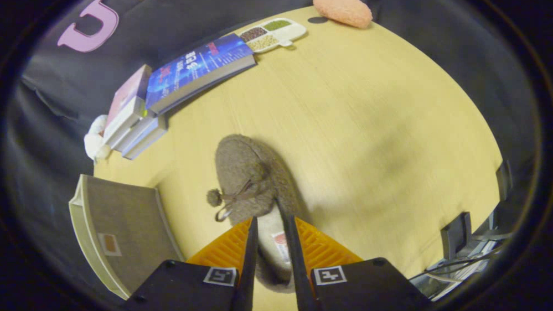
Which one is more distant from the lens: the surface at 305,22 or the surface at 385,139? -> the surface at 305,22
Estimate the camera's range to the surface at 308,61. Roughly is fine. -> 0.33 metres
What's the as-the-crow-flies distance from the surface at 238,137 to the surface at 305,22? Roughly is fine. -> 0.46 metres
